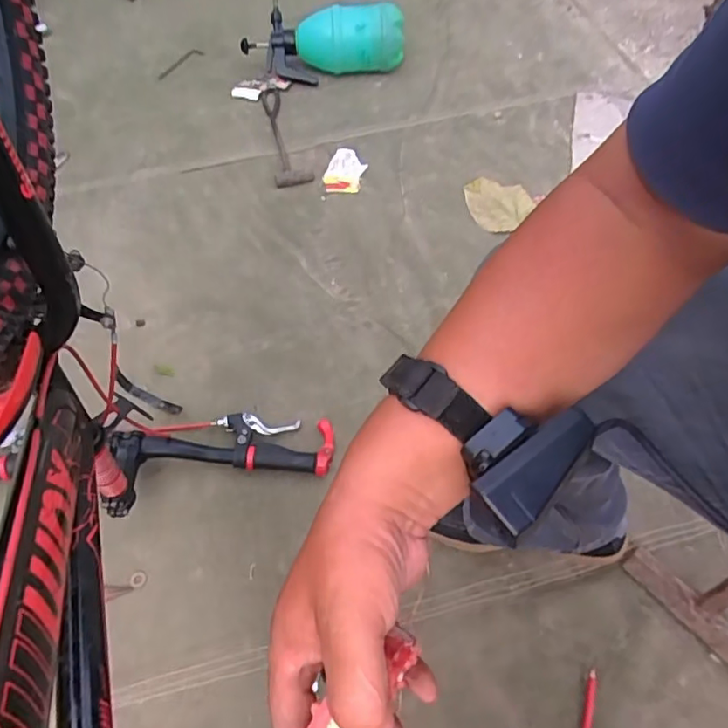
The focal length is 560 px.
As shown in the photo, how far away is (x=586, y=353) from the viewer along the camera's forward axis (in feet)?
0.976

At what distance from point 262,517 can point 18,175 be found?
51.3 cm

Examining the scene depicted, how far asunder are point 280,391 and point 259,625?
33.1 centimetres

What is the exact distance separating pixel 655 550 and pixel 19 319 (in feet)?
2.477

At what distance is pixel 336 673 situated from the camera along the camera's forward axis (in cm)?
23.2

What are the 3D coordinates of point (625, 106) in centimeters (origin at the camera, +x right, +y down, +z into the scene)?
(50.7, -50.0, 114.3)

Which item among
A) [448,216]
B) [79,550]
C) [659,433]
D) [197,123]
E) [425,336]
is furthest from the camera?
[197,123]

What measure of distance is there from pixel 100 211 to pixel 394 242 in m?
0.552

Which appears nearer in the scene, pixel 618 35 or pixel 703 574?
pixel 703 574

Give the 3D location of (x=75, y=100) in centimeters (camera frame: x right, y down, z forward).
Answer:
(-63.7, -58.0, 122.3)

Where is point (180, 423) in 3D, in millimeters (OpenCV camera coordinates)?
(-264, 86, 794)

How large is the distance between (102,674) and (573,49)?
4.410ft

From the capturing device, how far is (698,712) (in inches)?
25.03

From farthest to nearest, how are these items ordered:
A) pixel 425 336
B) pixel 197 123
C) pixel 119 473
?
pixel 197 123
pixel 425 336
pixel 119 473

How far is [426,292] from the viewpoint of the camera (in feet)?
3.054

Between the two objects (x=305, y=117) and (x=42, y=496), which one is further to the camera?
(x=305, y=117)

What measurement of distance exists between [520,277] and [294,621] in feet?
0.667

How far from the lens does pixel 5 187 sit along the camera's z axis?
1.176ft

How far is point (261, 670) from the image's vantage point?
2.132 ft

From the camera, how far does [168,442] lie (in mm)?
744

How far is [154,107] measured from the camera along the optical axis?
3.868 ft

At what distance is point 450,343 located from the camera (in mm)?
297

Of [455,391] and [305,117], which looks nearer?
[455,391]
